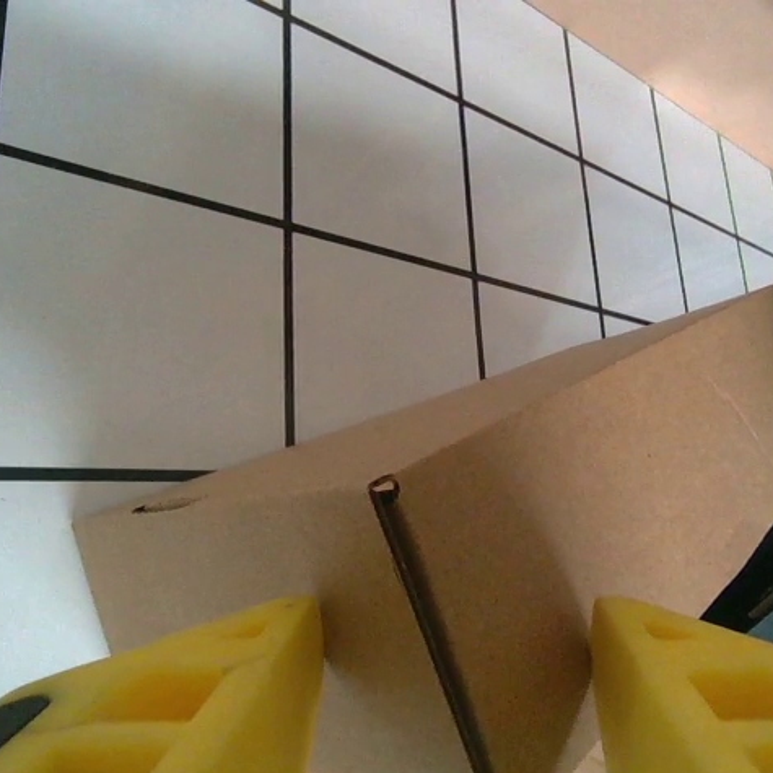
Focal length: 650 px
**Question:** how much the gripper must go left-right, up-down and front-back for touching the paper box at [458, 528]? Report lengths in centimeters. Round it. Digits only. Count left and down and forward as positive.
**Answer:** [0, -2, 0]

